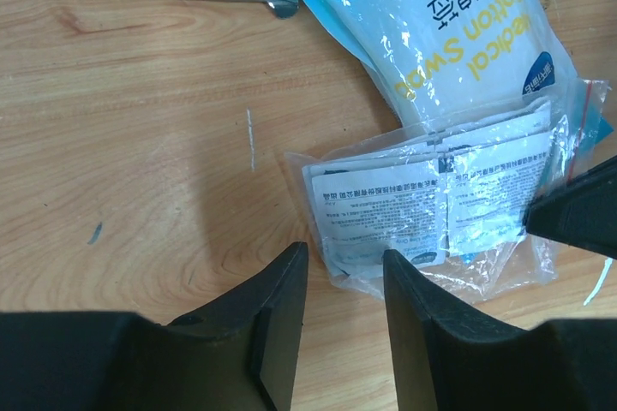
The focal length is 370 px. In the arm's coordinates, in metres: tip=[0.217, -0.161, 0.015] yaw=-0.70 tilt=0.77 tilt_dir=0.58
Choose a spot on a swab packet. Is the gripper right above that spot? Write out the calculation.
Swab packet: at (456, 51)
Spot straight below the gripper: (344, 255)
Offset right in the image ≈ 0.036 m
Offset up in the image ≈ 0.077 m
Image right, in the arm's axes = (cos(yaw), sin(yaw)) = (cos(-0.70), sin(-0.70)) = (0.765, -0.644)
Image up, in the arm's axes = (-sin(yaw), cos(yaw)) = (0.644, 0.765)
Move = offset right * image right + offset up * image up = 0.036 * (0.765, -0.644) + 0.077 * (0.644, 0.765) = (0.077, 0.036) m
New position = tip + move = (0.217, -0.161) + (0.077, 0.036) = (0.294, -0.125) m
Distance to move = sqrt(0.077^2 + 0.036^2) = 0.085 m
Lined up (within 0.02 m)? 0.085 >= 0.02, so no
